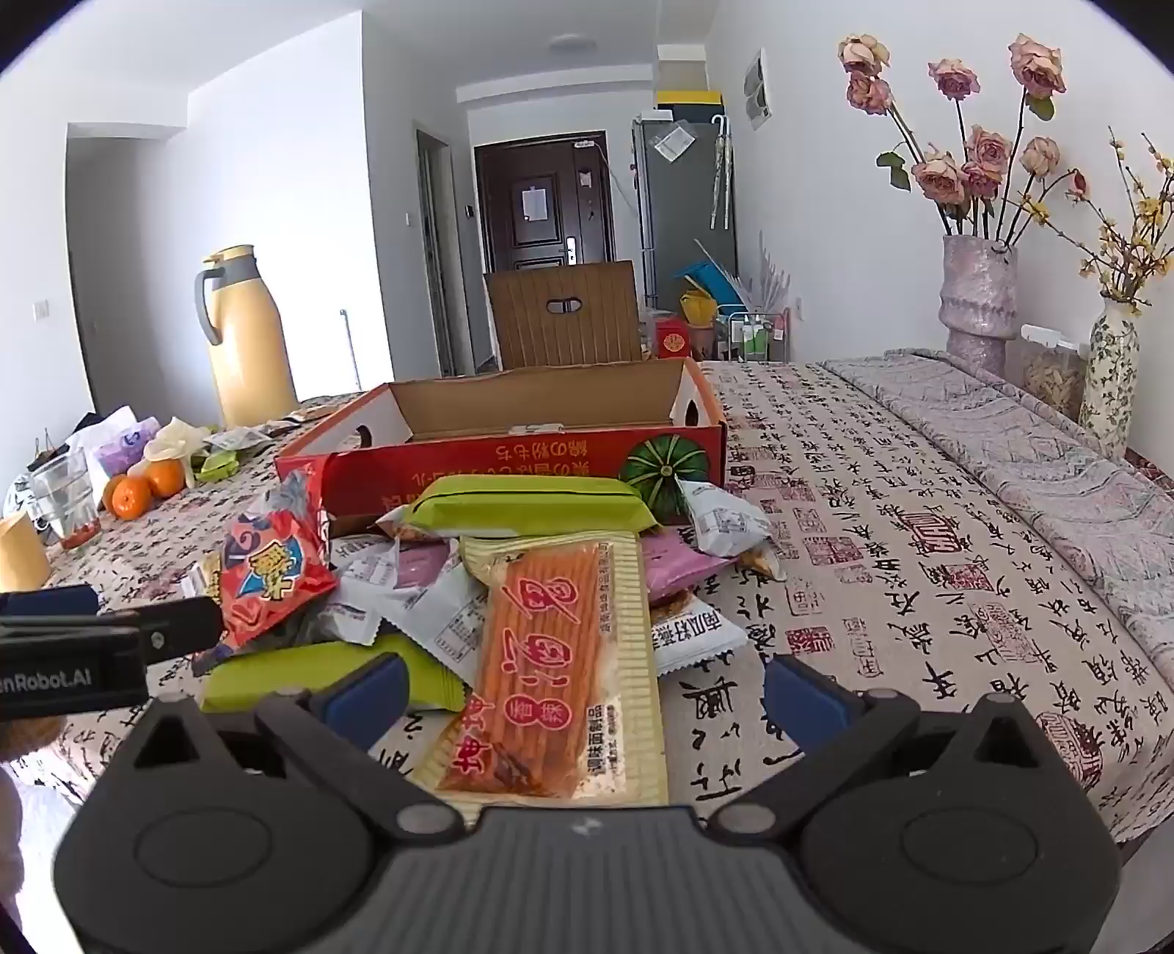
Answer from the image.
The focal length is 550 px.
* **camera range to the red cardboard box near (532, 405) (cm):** 55.8
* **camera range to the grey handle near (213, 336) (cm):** 67.3
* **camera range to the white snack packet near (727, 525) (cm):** 29.1
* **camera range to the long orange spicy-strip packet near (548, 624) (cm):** 23.5
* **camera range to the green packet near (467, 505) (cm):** 28.5
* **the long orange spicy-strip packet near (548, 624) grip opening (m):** 0.050
